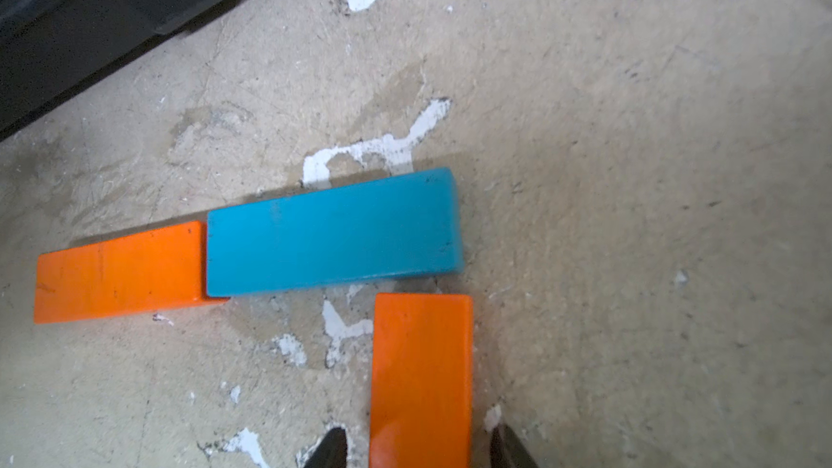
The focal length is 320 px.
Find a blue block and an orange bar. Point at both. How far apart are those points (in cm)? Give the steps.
Blue block: at (379, 229), depth ≈ 9.9 cm
Orange bar: at (424, 325), depth ≈ 9.3 cm
Gap in the image plane ≈ 3.0 cm
Depth gap = 9.9 - 9.3 = 0.6 cm
Distance = √(gap in the image plane² + depth gap²) = √(3.0² + 0.6²) = 3.1 cm
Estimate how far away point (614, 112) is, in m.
0.10
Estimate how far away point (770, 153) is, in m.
0.09
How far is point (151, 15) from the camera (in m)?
0.13
